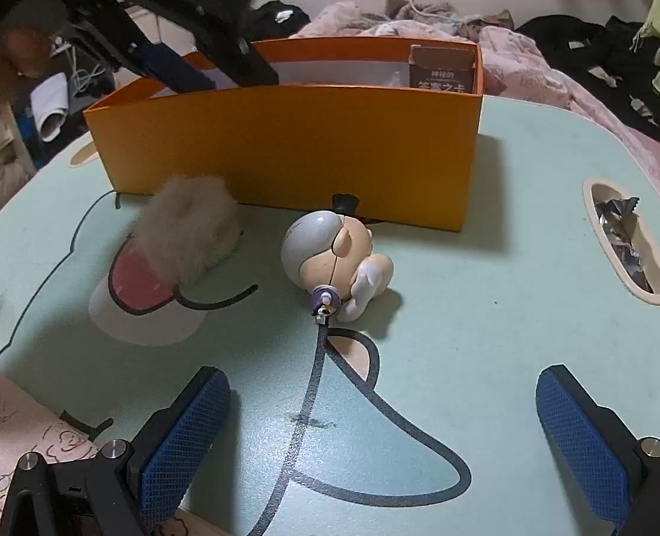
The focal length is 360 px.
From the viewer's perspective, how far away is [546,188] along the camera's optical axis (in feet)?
0.66

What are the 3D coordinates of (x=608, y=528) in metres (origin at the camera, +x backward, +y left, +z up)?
(-0.069, -0.087, -0.088)

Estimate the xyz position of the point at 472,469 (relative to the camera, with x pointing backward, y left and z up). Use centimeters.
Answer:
(-10.0, -4.5, -6.7)

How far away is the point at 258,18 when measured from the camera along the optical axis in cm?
107.8

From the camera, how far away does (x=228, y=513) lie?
0.324ft

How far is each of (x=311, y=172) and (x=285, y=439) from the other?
13.0cm

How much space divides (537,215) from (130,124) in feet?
0.87

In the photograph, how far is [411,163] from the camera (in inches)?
6.47

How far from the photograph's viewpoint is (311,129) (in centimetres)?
16.7

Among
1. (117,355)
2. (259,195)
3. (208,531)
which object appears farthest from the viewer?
(259,195)

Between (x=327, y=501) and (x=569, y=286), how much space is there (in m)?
0.14

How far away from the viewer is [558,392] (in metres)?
0.09

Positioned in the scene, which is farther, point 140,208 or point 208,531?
point 140,208

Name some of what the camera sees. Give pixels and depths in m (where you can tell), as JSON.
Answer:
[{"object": "fluffy grey pom-pom", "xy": [195, 225]}, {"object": "brown card box", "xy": [443, 68]}, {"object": "orange box", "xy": [295, 148], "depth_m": 0.179}, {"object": "small doll", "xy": [333, 260]}, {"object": "mint-green table", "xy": [502, 278]}]

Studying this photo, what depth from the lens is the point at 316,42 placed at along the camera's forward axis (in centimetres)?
25.5

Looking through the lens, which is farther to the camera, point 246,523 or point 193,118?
point 193,118

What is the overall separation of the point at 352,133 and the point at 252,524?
0.539ft

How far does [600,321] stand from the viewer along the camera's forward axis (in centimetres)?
13.0
